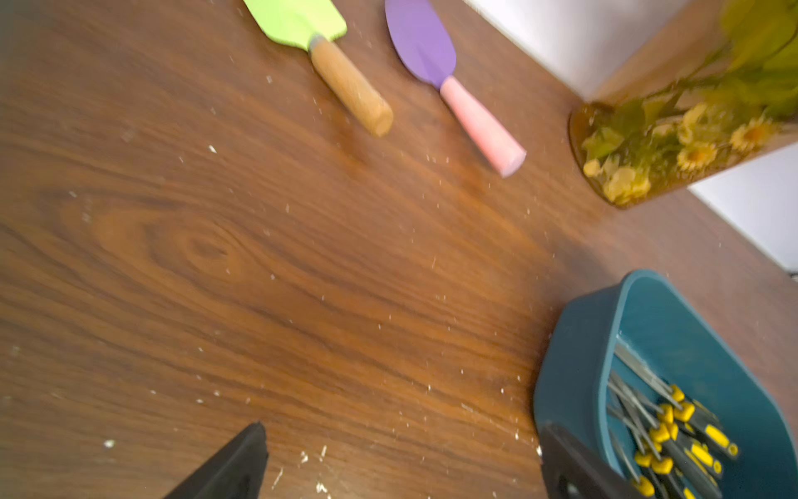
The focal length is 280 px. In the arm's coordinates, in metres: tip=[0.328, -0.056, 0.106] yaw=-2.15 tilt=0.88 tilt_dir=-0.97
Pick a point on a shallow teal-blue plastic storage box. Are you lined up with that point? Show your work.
Shallow teal-blue plastic storage box: pixel (641, 310)
Spot straight below the gripper: (338, 404)
Error right in the image ≈ 0.269 m
Error up in the image ≈ 0.068 m
Image right, in the arm's axes = (cos(yaw), sin(yaw)) = (cos(-2.15), sin(-2.15)) = (-0.547, -0.837)
Image up, in the arm's axes = (-sin(yaw), cos(yaw)) = (0.837, -0.547)
Move = error right × image right + error up × image up = 0.269 × (-0.547, -0.837) + 0.068 × (0.837, -0.547) = (-0.090, -0.262) m
Target = tip + move = (0.328, -0.056) + (-0.090, -0.262) = (0.238, -0.318) m
Distance to move = √((-0.090)² + (-0.262)²) = 0.277 m
Lined up (within 0.02 m)? 0.277 ≥ 0.02, so no
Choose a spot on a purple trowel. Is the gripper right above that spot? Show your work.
Purple trowel: pixel (422, 42)
Spot straight below the gripper: (338, 404)
Error right in the image ≈ 0.057 m
Error up in the image ≈ 0.305 m
Image right, in the arm's axes = (cos(yaw), sin(yaw)) = (cos(-2.15), sin(-2.15)) = (-0.547, -0.837)
Image up, in the arm's axes = (-sin(yaw), cos(yaw)) = (0.837, -0.547)
Move = error right × image right + error up × image up = 0.057 × (-0.547, -0.837) + 0.305 × (0.837, -0.547) = (0.224, -0.215) m
Target = tip + move = (0.328, -0.056) + (0.224, -0.215) = (0.552, -0.271) m
Distance to move = √(0.224² + (-0.215)²) = 0.310 m
Lined up (within 0.02 m)? 0.310 ≥ 0.02, so no
